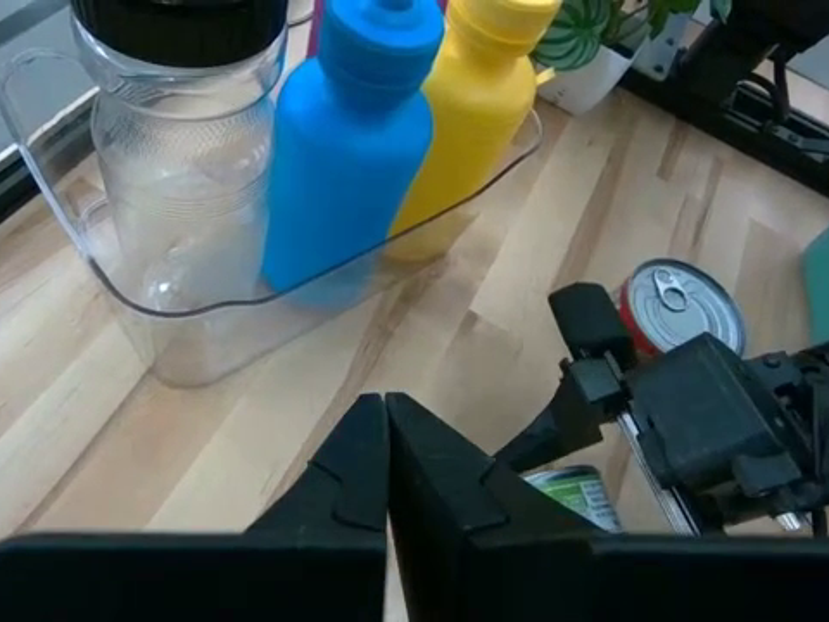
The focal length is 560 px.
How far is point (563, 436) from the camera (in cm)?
26.7
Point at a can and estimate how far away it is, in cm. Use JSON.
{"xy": [574, 486], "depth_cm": 24.5}
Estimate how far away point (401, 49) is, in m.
0.202
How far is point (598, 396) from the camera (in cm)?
24.7
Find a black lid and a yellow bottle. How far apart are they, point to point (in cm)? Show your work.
Black lid: at (175, 33), depth ~ 15.5 cm
Yellow bottle: at (480, 83), depth ~ 26.3 cm
Difference in the image plane ~ 11.8 cm
Depth difference = 26.3 - 15.5 = 10.8 cm
Straight-line distance = sqrt(difference in the image plane**2 + depth difference**2) = sqrt(11.8**2 + 10.8**2) = 16.0 cm
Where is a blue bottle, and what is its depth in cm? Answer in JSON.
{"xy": [354, 123], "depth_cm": 23.3}
